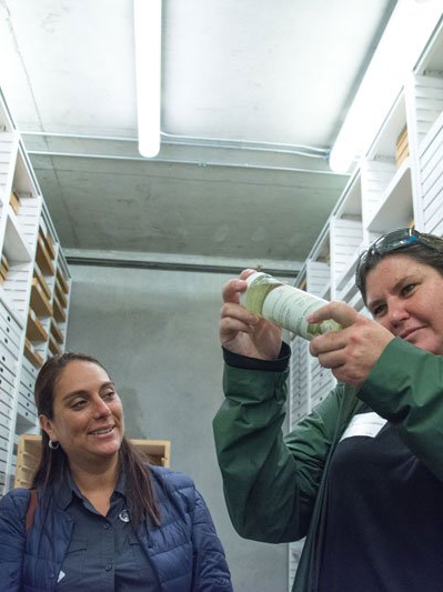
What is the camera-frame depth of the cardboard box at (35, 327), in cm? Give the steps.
Edges: (31, 308), (31, 341)
True span across the view: about 25.7 cm
Apparent span = 341 - 308 = 33 px
Focal length: about 660 px
Distance from the camera = focal length * true span / apparent span = 660 * 25.7 / 33 = 514.0 cm
